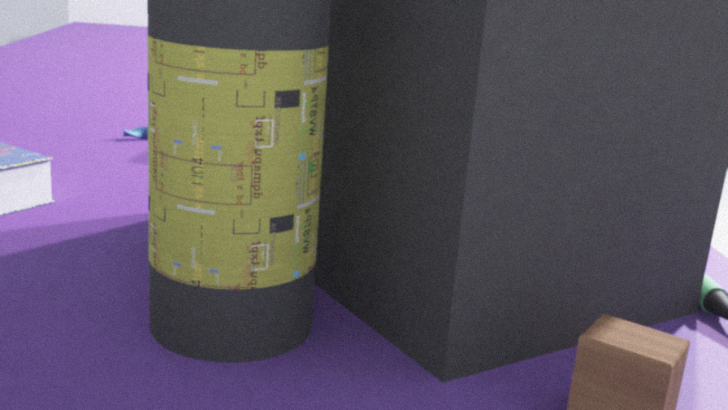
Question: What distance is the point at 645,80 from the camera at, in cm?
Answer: 41.9cm

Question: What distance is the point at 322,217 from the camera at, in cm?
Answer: 49.1cm

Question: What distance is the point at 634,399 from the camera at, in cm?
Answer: 35.5cm

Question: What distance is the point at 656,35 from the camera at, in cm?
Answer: 41.3cm

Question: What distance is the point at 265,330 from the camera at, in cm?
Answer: 40.9cm

